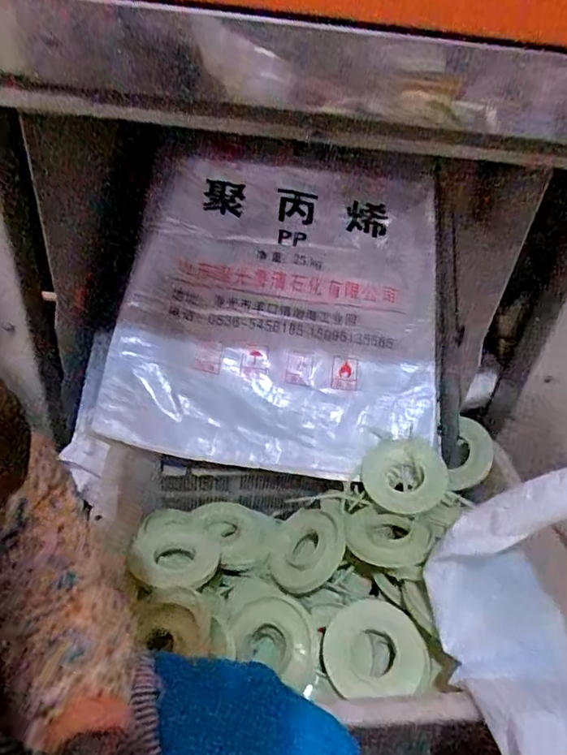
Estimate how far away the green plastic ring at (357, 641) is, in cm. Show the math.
Edge pixels: (321, 652), (428, 652)
Real size ≈ 14.4 cm
Size in the image = 428 - 321 = 107 px
Focal length ≈ 550 px
Depth = focal length * real size / size in the image = 550 * 14.4 / 107 = 74.0 cm
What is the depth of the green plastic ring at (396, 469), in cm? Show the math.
Edge pixels: (360, 476), (449, 476)
Real size ≈ 14.5 cm
Size in the image = 449 - 360 = 89 px
Depth = focal length * real size / size in the image = 550 * 14.5 / 89 = 89.6 cm
